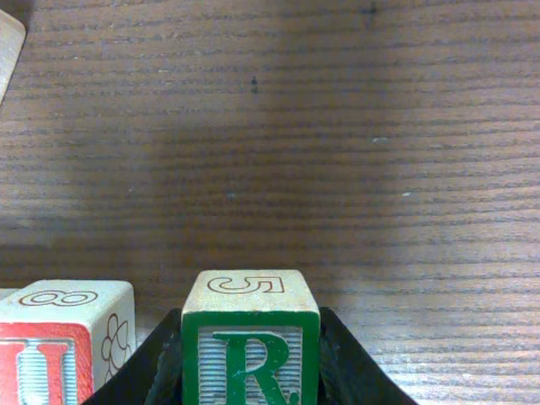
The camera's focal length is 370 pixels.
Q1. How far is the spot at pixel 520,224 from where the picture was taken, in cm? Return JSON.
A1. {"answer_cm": 11.1}

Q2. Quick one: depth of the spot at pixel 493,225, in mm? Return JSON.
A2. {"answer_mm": 110}

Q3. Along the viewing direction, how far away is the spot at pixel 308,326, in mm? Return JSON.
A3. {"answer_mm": 76}

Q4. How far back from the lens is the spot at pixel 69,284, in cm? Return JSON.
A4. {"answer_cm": 10.2}

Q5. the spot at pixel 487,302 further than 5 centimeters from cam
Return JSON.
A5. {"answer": true}

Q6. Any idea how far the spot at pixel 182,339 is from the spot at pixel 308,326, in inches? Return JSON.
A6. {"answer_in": 1.0}

